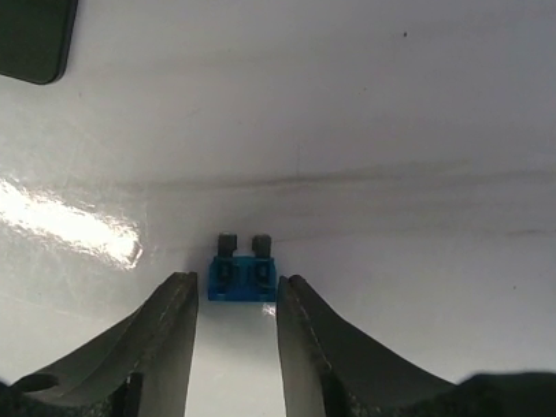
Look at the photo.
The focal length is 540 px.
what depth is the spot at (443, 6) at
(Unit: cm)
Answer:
~13.4 centimetres
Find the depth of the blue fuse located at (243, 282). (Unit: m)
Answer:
~0.146 metres
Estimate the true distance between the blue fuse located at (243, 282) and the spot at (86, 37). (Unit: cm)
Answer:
~7.4 centimetres
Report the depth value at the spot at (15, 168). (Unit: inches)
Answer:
~5.3 inches
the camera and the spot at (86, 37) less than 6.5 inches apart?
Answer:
yes
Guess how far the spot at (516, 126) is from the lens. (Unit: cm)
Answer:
~14.5 centimetres
